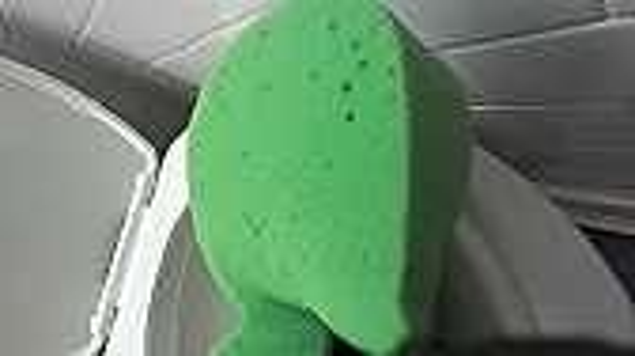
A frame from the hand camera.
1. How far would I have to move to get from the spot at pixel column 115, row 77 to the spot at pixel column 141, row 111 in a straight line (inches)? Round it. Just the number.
3
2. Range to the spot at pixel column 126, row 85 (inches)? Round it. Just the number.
24
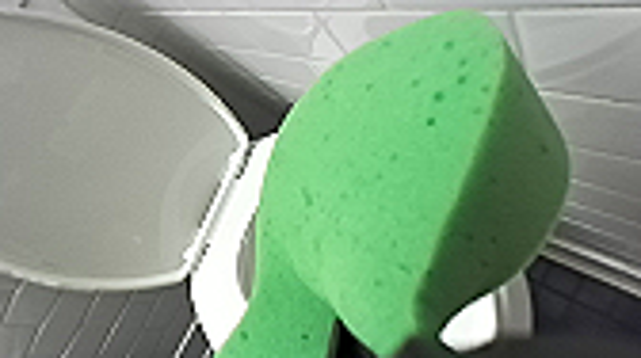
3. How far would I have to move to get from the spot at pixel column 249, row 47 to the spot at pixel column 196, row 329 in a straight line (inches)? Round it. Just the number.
36
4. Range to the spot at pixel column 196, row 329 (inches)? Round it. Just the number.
42
